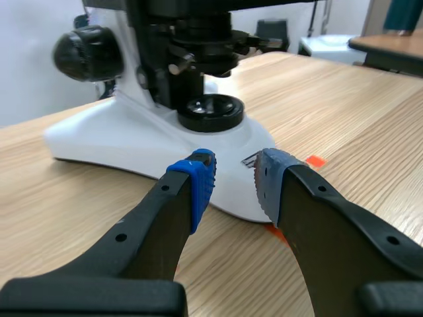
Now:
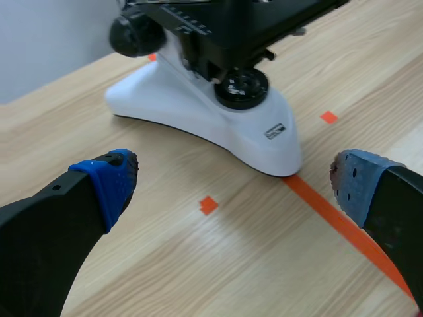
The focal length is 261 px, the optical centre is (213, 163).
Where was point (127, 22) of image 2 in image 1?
[78, 38]
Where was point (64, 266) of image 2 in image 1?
on the gripper
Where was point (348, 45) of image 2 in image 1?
[320, 103]
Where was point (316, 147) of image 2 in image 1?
hidden
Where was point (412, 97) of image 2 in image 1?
[400, 142]
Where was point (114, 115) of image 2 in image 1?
[54, 160]
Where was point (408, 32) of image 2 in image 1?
[373, 95]
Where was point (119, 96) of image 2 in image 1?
[62, 133]
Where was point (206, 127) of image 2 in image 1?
[166, 162]
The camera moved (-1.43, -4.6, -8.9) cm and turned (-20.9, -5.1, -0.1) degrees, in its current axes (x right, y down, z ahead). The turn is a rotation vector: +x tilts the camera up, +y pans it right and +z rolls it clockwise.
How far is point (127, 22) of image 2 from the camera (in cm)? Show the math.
Match in image 1: (78, 38)
Lens distortion: small
With the camera's turn undone = (78, 38) rotated by (20.9, 5.1, 0.1) degrees = (72, -101)
Parallax in y = -101 − 22 = -123 px
Pixels from centre = -101 − 163 = -264 px
Depth = (focal length × move down − pixels from centre × move ahead) ÷ parallax = (261 × (-4.6) − (-264) × (-8.9)) ÷ (-123) = (-1200.6 − 2349.6) ÷ (-123) = -3550.2 ÷ (-123) = 28.9 cm
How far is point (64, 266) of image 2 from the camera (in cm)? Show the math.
Match in image 1: it moves with the camera, so can't triangulate
Depth ≈ 7.7 cm
